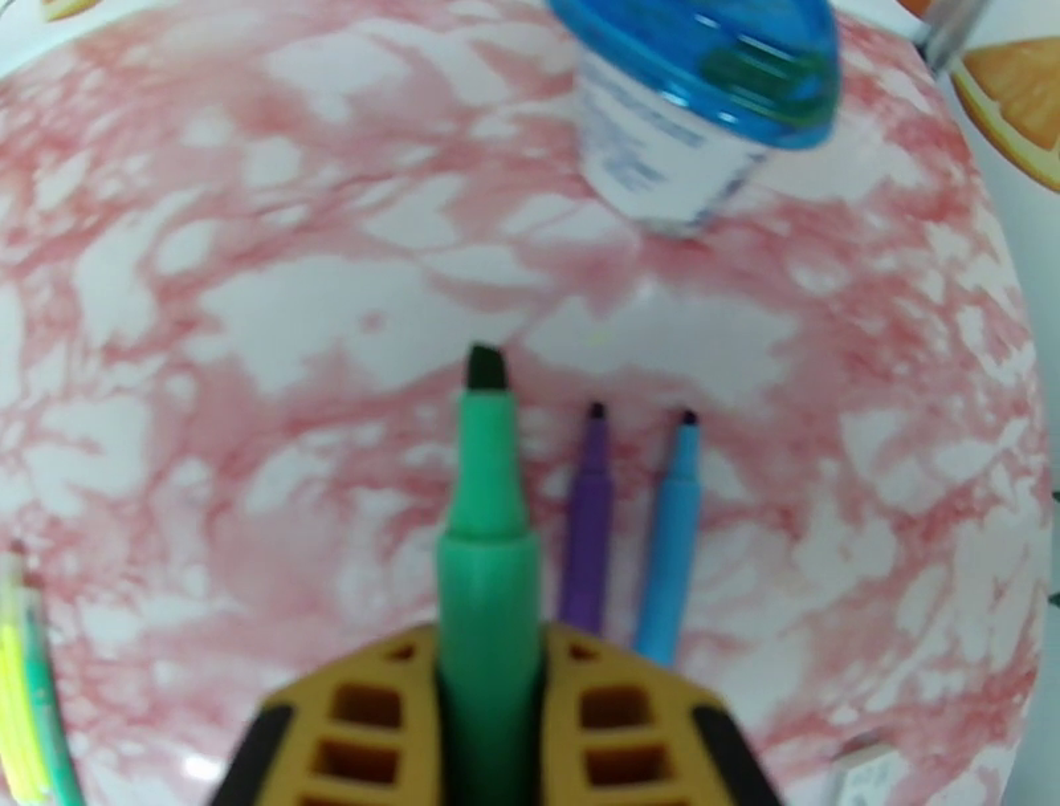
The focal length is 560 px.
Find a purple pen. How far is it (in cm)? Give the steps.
Position in the image: (586, 524)
Edges: (566, 516), (611, 520)
Size in pixels = √((611 − 566)² + (520 − 516)²) = 45 px
Real size ≈ 1.5 cm
Depth = focal length × real size / size in pixels = 560 × 1.5 / 45 = 18.7 cm
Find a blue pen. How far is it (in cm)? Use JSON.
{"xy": [669, 537], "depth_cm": 17.2}
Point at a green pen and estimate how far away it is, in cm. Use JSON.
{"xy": [488, 583], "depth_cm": 6.7}
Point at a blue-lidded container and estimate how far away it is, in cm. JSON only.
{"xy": [702, 93], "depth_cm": 12.0}
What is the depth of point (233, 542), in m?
0.182
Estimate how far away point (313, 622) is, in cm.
17.5
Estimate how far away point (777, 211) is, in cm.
22.1
